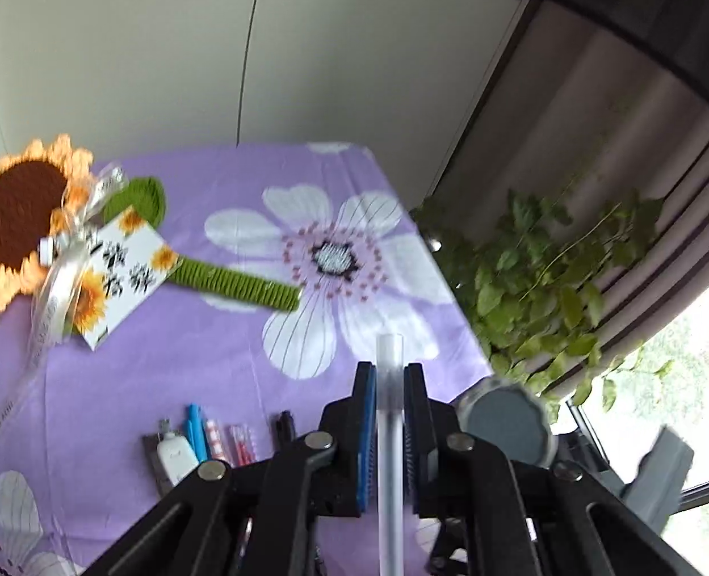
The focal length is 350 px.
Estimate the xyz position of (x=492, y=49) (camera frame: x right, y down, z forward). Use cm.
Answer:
(29.1, -53.6, 60.0)

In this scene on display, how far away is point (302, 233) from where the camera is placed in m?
0.362

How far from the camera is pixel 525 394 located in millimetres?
190

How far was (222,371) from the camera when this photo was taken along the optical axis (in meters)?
0.257

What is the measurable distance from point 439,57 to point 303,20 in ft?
0.973

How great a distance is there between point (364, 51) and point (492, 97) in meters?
0.377

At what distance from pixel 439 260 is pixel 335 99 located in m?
0.387

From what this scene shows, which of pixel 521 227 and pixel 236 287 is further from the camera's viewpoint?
pixel 521 227

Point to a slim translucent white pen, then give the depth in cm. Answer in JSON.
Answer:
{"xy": [390, 482], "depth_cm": 11.6}

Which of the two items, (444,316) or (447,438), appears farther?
(444,316)

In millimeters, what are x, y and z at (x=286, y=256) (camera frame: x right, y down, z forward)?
(-67, -30, 338)

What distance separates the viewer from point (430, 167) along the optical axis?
0.875 m

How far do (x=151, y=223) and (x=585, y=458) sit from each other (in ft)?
1.421

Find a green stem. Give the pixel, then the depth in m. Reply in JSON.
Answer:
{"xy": [236, 284], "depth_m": 0.283}

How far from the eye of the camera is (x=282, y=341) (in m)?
0.286

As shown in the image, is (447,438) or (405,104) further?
(405,104)

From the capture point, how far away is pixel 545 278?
0.517m

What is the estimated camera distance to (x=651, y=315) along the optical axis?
0.483 m

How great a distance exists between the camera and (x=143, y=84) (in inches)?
17.66
